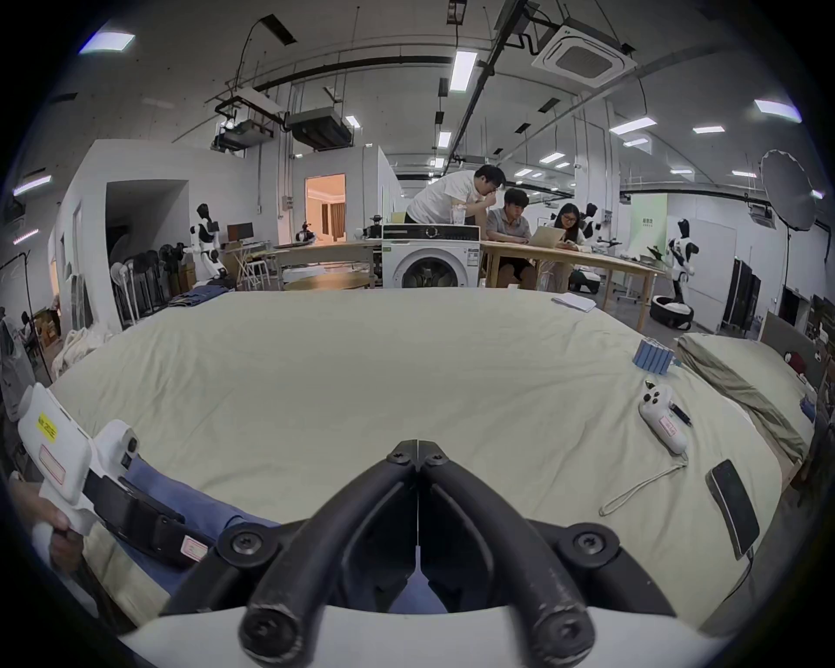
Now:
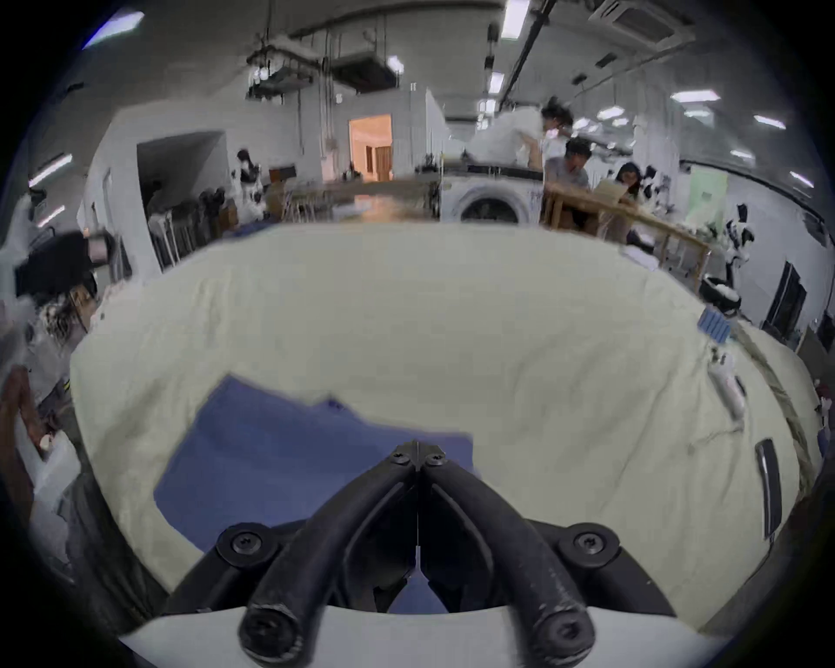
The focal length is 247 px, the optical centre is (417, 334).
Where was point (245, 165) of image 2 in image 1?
[204, 221]
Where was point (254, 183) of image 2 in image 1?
[211, 241]
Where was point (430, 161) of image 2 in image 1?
[378, 223]
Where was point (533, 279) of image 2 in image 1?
[448, 350]
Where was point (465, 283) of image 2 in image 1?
[378, 362]
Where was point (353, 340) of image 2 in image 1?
[268, 425]
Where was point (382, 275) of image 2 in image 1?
[305, 356]
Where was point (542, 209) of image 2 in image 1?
[480, 265]
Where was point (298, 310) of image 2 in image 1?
[228, 393]
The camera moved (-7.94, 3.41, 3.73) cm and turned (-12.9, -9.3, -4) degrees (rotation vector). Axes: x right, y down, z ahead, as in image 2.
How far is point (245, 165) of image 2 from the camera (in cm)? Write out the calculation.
Same point in image 1: (204, 221)
Lens distortion: too large to triangulate
Depth ~ 248.1 cm
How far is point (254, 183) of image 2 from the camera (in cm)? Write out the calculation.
Same point in image 1: (211, 241)
Lens distortion: too large to triangulate
Depth ~ 274.1 cm
